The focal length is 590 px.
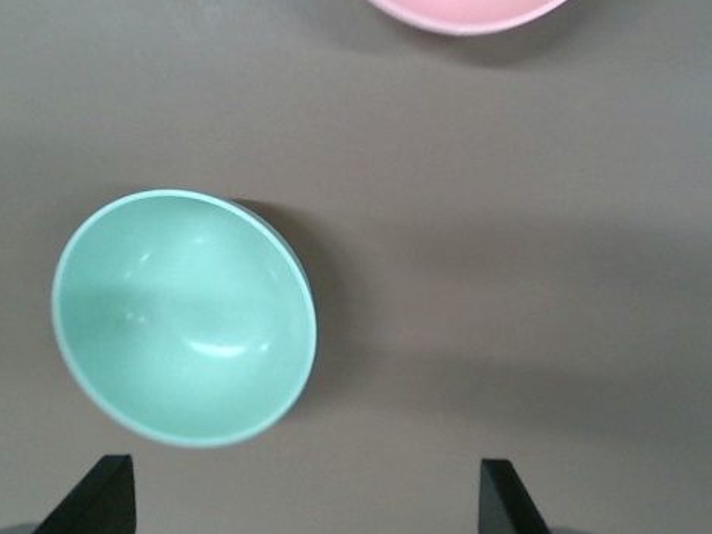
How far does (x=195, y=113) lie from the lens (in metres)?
0.317

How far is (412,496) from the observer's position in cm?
36.6

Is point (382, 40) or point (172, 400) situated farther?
point (172, 400)

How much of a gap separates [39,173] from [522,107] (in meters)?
0.271

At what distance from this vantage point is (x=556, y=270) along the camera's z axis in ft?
1.044

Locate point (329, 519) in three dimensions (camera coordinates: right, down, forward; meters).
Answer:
(-0.016, 0.161, 0.378)

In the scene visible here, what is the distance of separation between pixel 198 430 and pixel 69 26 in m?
0.227

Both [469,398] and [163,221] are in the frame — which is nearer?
[163,221]

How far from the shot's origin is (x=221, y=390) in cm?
33.4

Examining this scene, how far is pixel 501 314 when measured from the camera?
1.077ft

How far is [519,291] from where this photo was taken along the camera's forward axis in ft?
1.062

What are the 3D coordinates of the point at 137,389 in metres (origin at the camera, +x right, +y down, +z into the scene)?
(-0.120, 0.067, 0.324)

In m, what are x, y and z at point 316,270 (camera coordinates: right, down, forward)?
(-0.022, 0.002, 0.334)

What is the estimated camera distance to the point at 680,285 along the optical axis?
31.3cm

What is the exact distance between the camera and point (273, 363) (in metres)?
0.328

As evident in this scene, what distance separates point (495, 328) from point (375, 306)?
67mm

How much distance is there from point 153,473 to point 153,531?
4.6 centimetres

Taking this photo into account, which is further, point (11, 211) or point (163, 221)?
point (11, 211)

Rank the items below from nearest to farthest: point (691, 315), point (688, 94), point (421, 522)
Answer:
point (688, 94) → point (691, 315) → point (421, 522)

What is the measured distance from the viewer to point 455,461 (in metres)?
0.356

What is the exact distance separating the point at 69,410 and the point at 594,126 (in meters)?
0.355

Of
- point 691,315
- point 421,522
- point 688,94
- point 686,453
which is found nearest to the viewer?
point 688,94

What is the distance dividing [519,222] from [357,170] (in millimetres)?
90
